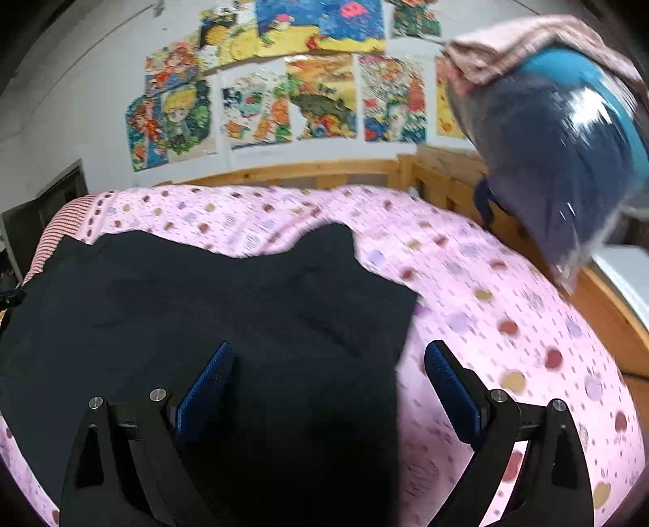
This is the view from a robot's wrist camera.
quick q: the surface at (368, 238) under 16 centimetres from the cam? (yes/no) no
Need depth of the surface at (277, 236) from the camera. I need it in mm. 364 millimetres
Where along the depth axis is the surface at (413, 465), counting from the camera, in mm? 111 millimetres
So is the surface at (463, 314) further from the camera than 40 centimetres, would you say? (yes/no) no
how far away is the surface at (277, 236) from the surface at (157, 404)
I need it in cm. 32.0 centimetres
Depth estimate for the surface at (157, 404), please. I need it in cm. 6.1 centimetres
